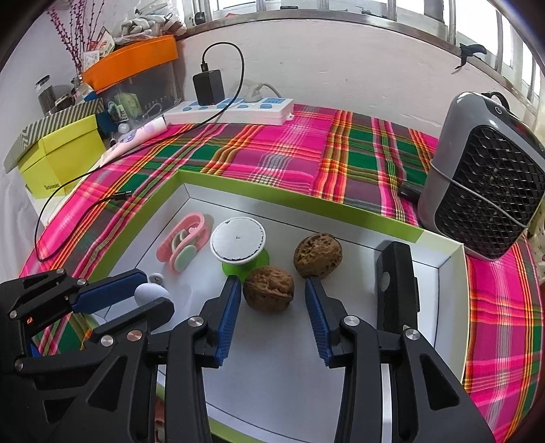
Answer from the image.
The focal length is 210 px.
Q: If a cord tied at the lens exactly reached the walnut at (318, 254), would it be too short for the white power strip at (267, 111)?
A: Yes
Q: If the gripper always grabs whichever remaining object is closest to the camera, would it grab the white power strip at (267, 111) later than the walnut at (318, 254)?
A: Yes
